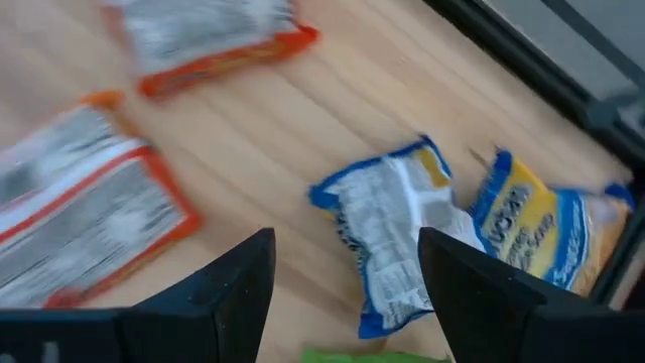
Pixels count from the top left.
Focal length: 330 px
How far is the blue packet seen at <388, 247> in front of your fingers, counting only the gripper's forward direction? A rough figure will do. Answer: about 10 centimetres
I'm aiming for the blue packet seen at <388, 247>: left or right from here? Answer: right
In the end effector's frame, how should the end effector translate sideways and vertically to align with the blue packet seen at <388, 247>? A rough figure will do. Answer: right 4 centimetres, down 6 centimetres
